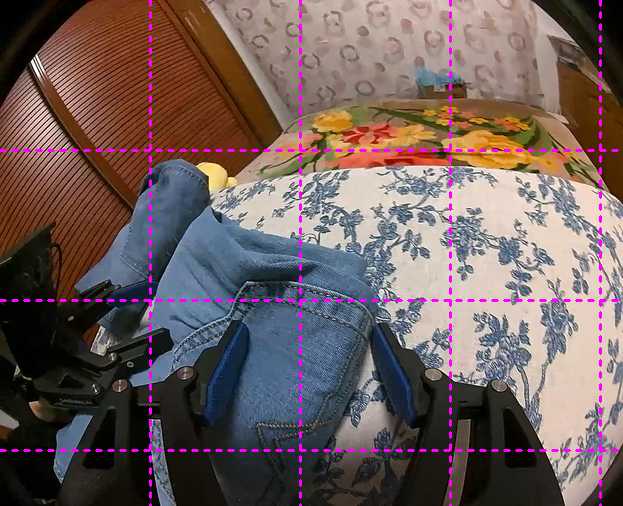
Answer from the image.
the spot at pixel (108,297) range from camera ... 17 centimetres.
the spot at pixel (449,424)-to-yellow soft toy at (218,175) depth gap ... 68 centimetres.
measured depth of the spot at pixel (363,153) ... 75 centimetres.
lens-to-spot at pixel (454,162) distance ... 57 centimetres.
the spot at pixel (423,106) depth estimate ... 86 centimetres.
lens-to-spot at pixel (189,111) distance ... 78 centimetres.
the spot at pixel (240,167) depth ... 107 centimetres.
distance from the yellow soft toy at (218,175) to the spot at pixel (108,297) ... 67 centimetres.
